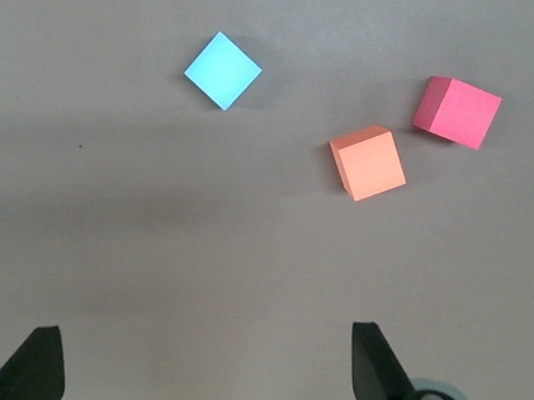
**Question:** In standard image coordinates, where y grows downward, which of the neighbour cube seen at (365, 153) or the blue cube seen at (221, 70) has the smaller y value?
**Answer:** the blue cube

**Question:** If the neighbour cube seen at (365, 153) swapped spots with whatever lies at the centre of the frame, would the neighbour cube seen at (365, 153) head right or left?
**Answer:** left

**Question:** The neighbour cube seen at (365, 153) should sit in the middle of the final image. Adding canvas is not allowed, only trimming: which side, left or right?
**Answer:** left

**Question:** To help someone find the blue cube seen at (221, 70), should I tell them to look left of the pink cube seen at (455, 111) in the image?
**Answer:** yes

